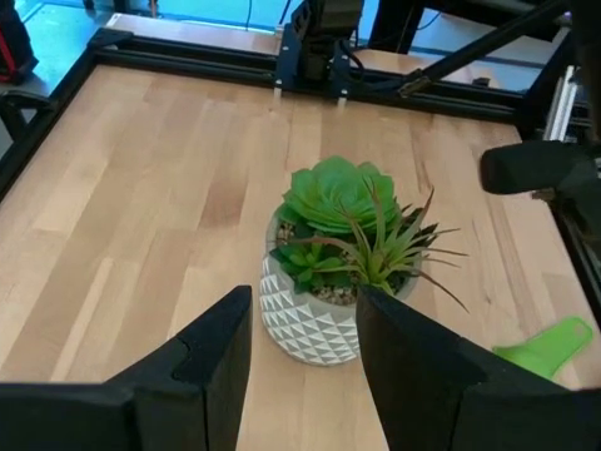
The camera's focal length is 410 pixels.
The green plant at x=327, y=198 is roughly 0.088 metres across.
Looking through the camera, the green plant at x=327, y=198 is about 0.324 metres away.
